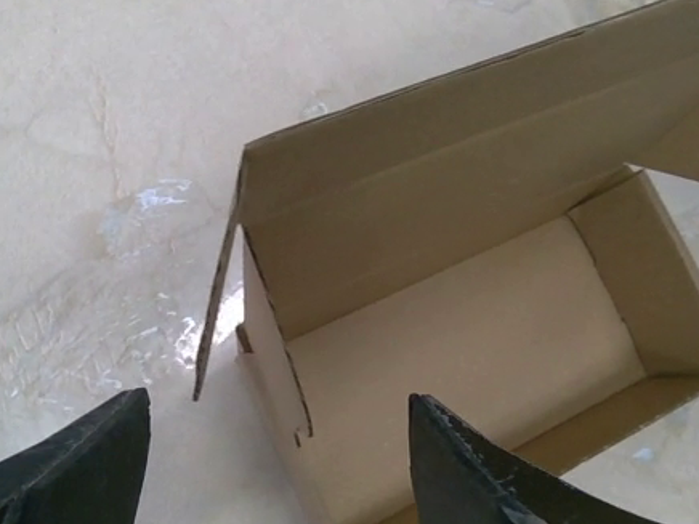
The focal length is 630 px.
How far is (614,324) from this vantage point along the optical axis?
0.31 meters

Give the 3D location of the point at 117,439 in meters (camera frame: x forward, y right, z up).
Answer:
(0.118, -0.046, -0.035)

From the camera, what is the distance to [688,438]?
0.30 meters

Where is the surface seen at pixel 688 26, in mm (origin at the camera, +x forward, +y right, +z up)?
(132, 68, 47)

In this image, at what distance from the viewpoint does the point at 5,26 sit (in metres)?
0.28

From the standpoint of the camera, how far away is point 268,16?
0.30 meters

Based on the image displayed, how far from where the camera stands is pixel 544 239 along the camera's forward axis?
12.18 inches

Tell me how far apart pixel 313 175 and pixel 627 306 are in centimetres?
23.4

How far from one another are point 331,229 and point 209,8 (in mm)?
194

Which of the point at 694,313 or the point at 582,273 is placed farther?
the point at 582,273

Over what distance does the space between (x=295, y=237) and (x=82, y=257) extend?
15.3cm

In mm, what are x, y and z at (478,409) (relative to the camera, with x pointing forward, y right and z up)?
(283, 58, -67)

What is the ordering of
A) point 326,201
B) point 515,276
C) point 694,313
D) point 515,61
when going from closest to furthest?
point 515,61
point 326,201
point 694,313
point 515,276

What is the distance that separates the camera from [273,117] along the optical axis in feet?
0.96

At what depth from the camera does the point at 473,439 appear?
11.0 centimetres

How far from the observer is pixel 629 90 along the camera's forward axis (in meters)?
0.16

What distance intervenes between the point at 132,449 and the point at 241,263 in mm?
152

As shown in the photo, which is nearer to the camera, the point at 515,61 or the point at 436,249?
the point at 515,61

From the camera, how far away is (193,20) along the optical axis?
0.972 ft

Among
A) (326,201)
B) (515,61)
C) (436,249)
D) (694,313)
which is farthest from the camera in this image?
(694,313)

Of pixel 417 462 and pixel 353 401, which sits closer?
pixel 417 462

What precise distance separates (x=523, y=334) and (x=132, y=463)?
0.694 ft

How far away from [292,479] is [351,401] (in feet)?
0.14
